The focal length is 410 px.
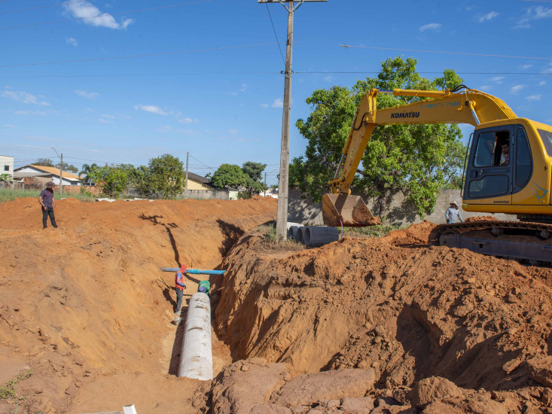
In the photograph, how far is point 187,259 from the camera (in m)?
17.1

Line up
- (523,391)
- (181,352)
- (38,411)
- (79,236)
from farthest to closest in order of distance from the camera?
(79,236) > (181,352) > (38,411) > (523,391)

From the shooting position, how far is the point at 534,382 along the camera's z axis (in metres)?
3.83

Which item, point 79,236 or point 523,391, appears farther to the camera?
point 79,236

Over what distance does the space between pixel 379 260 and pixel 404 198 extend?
1275 cm

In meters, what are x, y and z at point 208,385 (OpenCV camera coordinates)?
(-1.03, 2.74, 6.36)

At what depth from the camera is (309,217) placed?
2132cm

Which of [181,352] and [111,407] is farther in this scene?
[181,352]

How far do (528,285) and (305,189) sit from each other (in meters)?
14.6

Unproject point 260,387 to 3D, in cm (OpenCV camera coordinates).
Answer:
(-20, 246, 563)

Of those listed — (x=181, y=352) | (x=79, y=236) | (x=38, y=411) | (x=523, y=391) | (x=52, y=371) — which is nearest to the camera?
(x=523, y=391)

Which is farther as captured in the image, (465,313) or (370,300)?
(370,300)

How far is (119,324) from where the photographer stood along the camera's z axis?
9.49 m

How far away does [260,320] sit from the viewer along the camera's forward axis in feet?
29.8

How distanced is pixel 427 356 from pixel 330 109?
14.7 metres

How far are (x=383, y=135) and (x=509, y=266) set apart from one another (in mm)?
11826

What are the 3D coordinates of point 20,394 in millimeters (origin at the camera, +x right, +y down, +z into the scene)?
(-3015, 2212, 4935)

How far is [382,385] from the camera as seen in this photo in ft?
17.8

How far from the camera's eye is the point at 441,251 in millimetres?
7544

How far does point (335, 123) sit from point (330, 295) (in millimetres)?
11768

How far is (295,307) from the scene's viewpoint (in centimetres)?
827

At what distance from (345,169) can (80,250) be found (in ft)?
25.2

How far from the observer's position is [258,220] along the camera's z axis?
920 inches
